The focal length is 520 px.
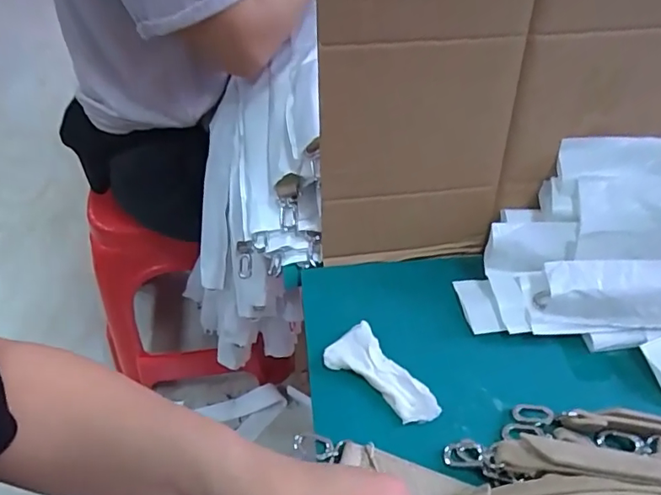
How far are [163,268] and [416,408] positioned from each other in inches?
25.80

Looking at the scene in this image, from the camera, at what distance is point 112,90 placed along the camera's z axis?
0.745m

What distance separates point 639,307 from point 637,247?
5.3 centimetres

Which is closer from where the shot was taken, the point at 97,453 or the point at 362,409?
the point at 97,453

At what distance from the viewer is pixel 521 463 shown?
1.132 ft

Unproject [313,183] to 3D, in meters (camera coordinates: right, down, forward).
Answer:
(-0.017, -0.063, 0.517)

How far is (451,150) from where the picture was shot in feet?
1.508

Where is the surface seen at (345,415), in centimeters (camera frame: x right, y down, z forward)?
(1.2, 13.1, 40.4)

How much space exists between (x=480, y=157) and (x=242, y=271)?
290 millimetres

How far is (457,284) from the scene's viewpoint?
18.85 inches

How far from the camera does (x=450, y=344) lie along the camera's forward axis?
440 mm

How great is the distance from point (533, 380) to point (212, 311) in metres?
0.686

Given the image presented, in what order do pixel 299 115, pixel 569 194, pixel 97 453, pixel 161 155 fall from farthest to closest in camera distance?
pixel 161 155
pixel 299 115
pixel 569 194
pixel 97 453

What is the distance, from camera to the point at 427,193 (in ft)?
1.565

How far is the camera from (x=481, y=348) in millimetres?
438

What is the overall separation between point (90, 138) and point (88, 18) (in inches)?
7.93

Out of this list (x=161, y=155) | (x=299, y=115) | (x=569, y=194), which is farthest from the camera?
(x=161, y=155)

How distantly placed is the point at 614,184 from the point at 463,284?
15.1 centimetres

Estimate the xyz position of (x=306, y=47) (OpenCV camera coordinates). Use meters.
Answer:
(-0.031, -0.258, 0.668)

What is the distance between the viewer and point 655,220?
427 mm

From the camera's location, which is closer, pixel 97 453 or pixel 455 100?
pixel 97 453

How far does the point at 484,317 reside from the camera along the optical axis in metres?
0.452
